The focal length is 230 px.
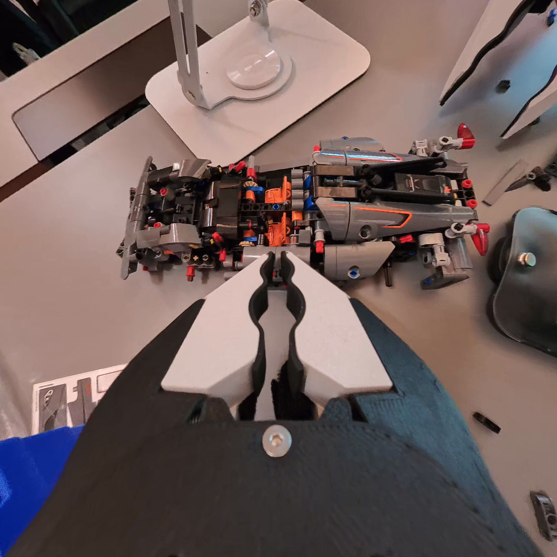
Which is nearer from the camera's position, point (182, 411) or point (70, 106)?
point (182, 411)

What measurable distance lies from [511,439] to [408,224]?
16.5 cm

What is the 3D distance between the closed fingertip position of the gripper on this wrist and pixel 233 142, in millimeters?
165

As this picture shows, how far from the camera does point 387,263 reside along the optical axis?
18.4cm

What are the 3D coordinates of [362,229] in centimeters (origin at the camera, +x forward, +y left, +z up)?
(15.7, -5.6, 3.3)

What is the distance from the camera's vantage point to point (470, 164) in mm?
219

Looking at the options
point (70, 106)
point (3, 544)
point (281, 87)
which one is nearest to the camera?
point (3, 544)

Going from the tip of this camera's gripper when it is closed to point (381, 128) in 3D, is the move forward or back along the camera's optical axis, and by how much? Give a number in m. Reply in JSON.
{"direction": "forward", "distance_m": 0.086}

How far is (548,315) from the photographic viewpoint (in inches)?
6.50

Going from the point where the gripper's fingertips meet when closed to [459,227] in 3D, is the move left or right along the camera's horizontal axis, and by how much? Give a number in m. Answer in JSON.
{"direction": "right", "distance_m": 0.119}

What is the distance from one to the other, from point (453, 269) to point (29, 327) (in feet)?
1.167

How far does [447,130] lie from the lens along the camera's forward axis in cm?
23.0

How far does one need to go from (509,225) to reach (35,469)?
0.354 m

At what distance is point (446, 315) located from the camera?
0.186 m

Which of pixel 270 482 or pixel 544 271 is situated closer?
pixel 270 482

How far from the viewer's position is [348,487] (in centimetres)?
4.3

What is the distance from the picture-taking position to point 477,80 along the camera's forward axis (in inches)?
9.57

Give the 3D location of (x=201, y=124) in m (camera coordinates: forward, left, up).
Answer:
(0.254, 0.084, 0.168)

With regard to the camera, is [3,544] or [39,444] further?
[39,444]

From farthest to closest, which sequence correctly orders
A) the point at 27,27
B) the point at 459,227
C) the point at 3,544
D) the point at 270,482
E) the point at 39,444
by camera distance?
the point at 27,27 > the point at 459,227 > the point at 39,444 > the point at 3,544 > the point at 270,482

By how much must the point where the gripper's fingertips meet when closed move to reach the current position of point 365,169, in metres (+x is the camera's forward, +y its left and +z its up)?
(0.003, -0.057, 0.056)

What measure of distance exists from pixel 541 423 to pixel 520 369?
35 millimetres

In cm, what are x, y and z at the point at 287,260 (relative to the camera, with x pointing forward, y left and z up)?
(12.2, -0.4, 0.9)

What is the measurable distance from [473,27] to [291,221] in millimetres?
325

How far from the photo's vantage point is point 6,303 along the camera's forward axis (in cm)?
22.0

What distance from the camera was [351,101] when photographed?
0.250 m

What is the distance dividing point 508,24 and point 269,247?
0.805 ft
